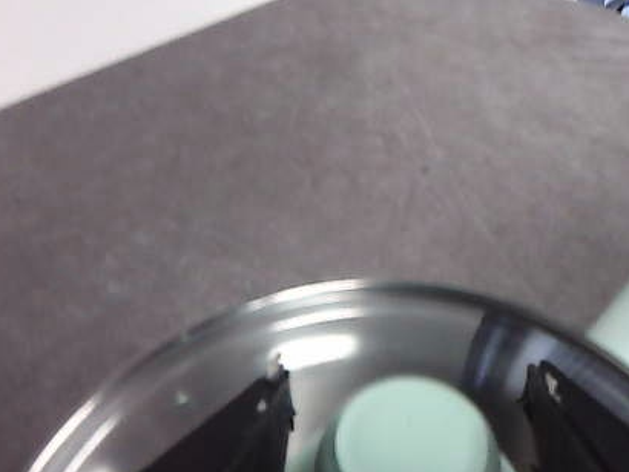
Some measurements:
[request] What's the sideways correction so the jaws line up with the lid?
A: 0.8in left
B: 0.8in right
[reply] A: 0.8in left
[request] Forward gap along the gripper's pointing direction between gripper tips and the lid?
A: 2.6in
B: 5.4in
C: 7.7in
D: 3.7in
[reply] A: 2.6in
